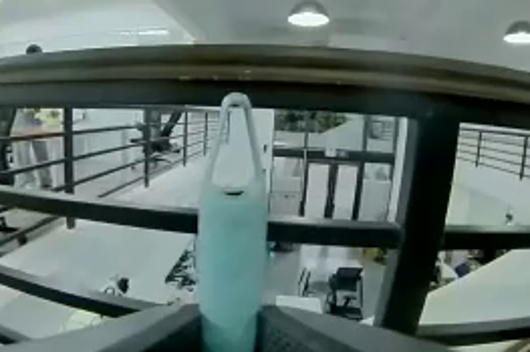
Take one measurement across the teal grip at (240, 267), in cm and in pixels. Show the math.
True size ≈ 2.2 cm
Edge pixels: (198, 267), (265, 267)
Size in the image = 265 - 198 = 67 px
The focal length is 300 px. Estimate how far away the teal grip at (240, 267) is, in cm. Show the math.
Distance = focal length · true size / size in the image = 300 · 2.2 / 67 = 9.9 cm
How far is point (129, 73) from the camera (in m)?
0.38
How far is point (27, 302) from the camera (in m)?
1.22
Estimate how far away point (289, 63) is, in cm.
34.9
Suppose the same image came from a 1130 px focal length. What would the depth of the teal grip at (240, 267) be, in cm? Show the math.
Distance = focal length · true size / size in the image = 1130 · 2.2 / 67 = 37.1 cm
